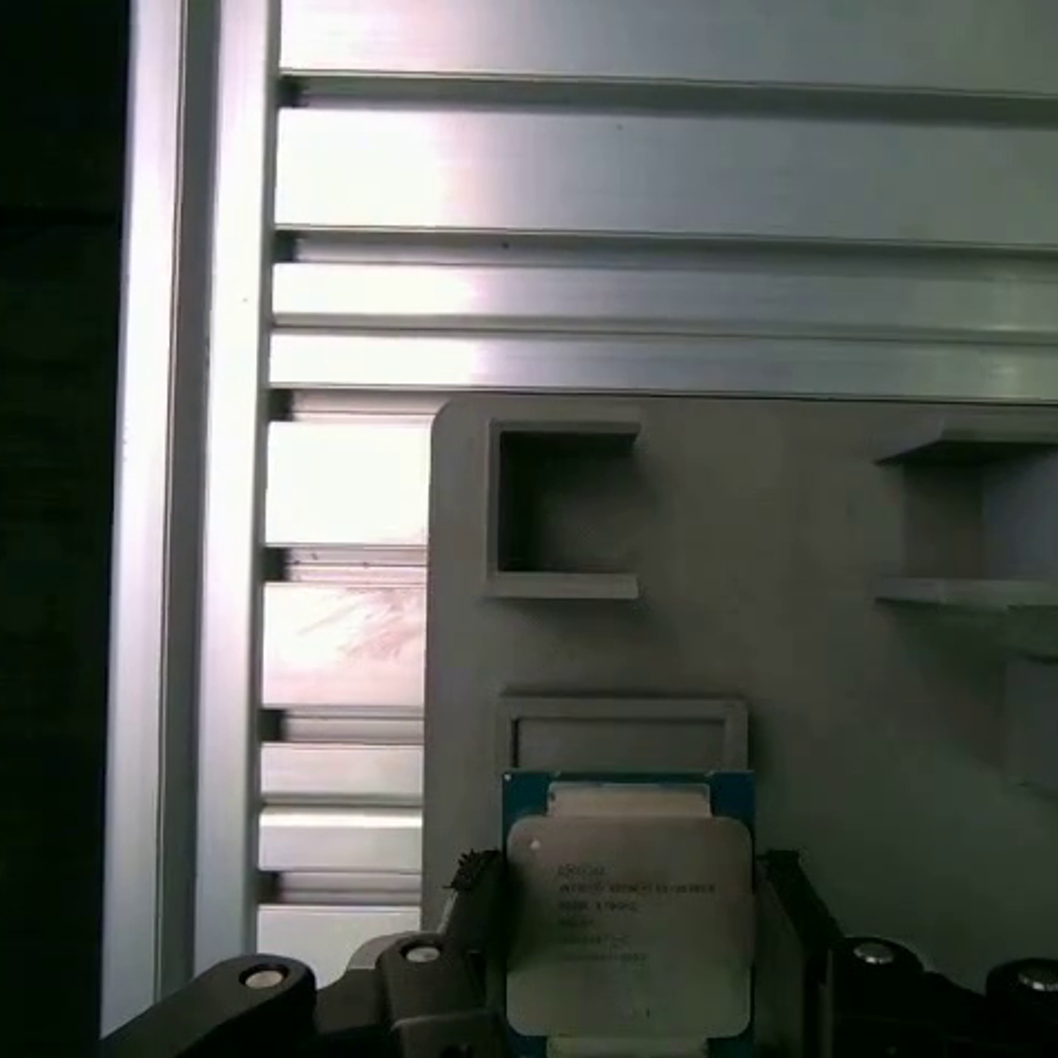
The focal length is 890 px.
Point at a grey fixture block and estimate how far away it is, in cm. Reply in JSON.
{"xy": [996, 489], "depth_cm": 20.8}
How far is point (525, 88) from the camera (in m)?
0.22
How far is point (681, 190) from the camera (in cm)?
22.3
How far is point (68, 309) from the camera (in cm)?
104.2
